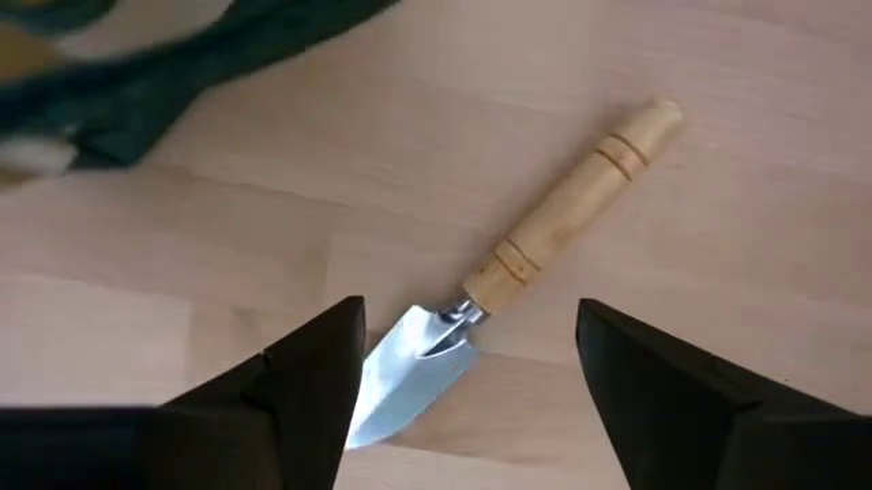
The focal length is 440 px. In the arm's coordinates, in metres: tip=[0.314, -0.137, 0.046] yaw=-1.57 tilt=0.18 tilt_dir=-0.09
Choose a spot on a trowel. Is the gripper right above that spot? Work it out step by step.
Trowel: pixel (511, 278)
Where the gripper would land: (459, 263)
Error right in the picture ≈ 0.018 m
Error up in the picture ≈ -0.004 m
Picture right, in the arm's axes = (cos(yaw), sin(yaw)) = (cos(-1.57), sin(-1.57)) = (0.001, -1.000)
Picture up, in the arm's axes = (-sin(yaw), cos(yaw)) = (1.000, 0.001)
Move = error right * picture right + error up * picture up = 0.018 * (0.001, -1.000) + (-0.004) * (1.000, 0.001) = (-0.004, -0.018) m
New position = tip + move = (0.314, -0.137) + (-0.004, -0.018) = (0.310, -0.155) m
Distance to move = sqrt((-0.004)^2 + (-0.018)^2) = 0.018 m
Lined up (within 0.02 m)? 0.018 < 0.02, so yes
